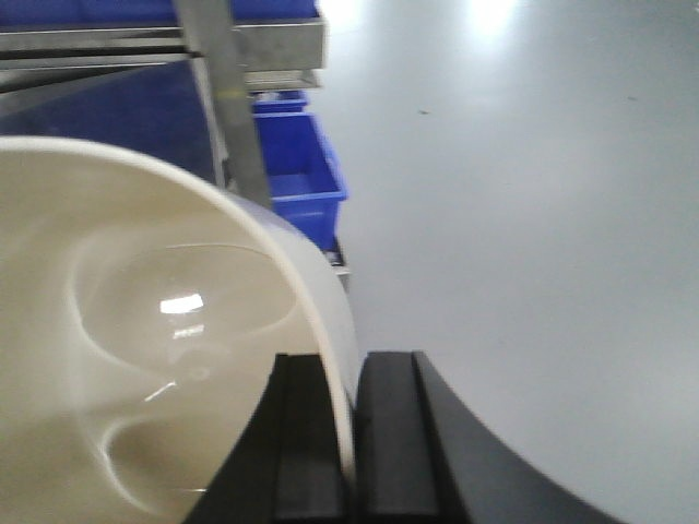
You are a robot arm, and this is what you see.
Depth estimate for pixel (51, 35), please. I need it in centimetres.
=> 107
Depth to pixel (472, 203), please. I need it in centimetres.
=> 142
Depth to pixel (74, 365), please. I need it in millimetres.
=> 165
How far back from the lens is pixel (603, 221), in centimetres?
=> 130
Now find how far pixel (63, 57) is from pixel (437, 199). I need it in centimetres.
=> 93
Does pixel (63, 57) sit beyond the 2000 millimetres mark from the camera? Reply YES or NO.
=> NO
